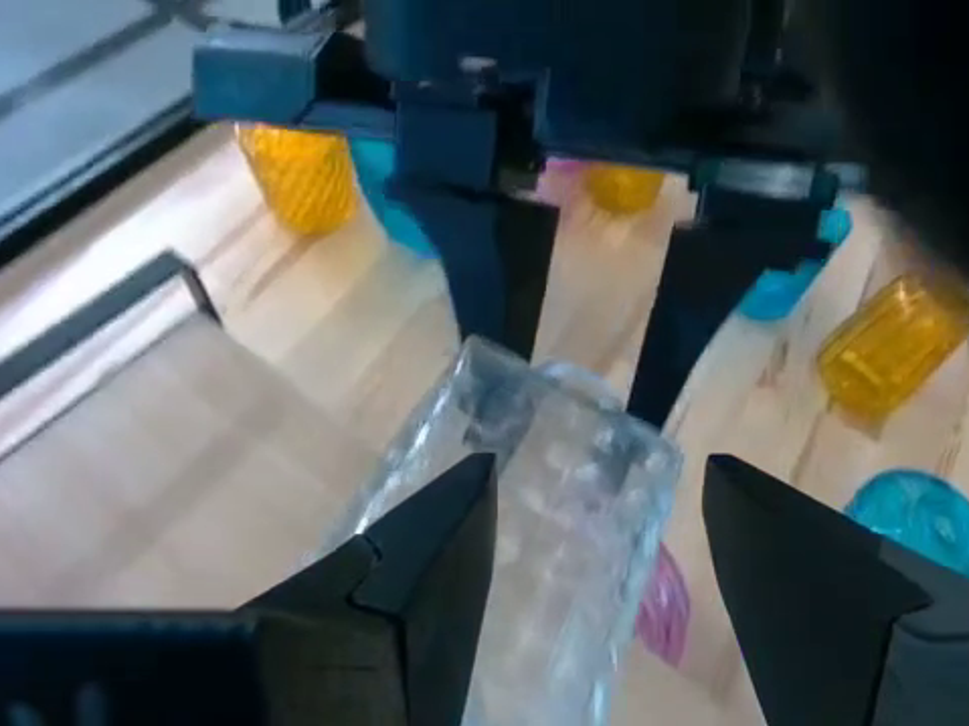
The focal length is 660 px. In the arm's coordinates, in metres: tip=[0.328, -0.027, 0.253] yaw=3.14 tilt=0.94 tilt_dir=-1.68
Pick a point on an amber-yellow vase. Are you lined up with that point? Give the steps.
Amber-yellow vase: pixel (903, 332)
Spot straight below the gripper: (497, 697)
Error right in the picture ≈ 0.232 m
Error up in the picture ≈ 0.191 m
Picture right, in the arm's axes = (cos(yaw), sin(yaw)) = (cos(3.14), sin(3.14)) = (-1.000, 0.002)
Picture up, in the arm's axes = (-sin(yaw), cos(yaw)) = (-0.002, -1.000)
Move = error right × picture right + error up × picture up = 0.232 × (-1.000, 0.002) + 0.191 × (-0.002, -1.000) = (-0.232, -0.191) m
Target = tip + move = (0.328, -0.027) + (-0.232, -0.191) = (0.096, -0.218) m
Length of the move = √((-0.232)² + (-0.191)²) = 0.301 m
Lined up (within 0.02 m)? 0.301 ≥ 0.02, so no
